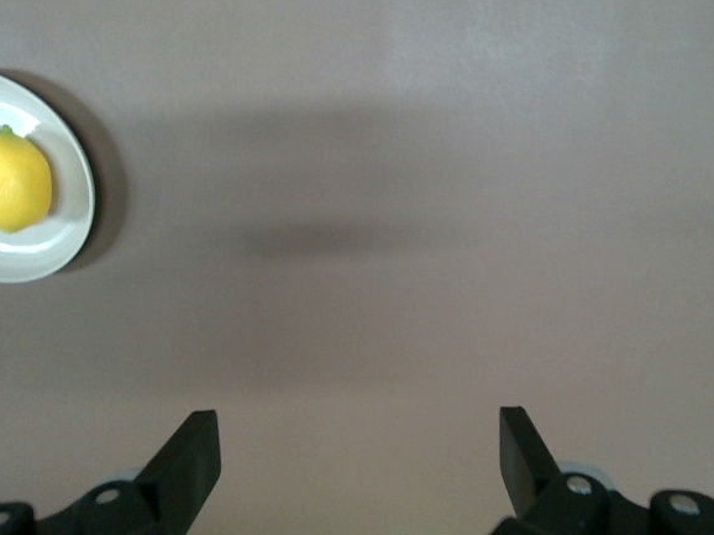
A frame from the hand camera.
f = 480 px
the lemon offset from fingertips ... 0.307 metres left, then 0.088 metres up, then 0.262 metres forward.
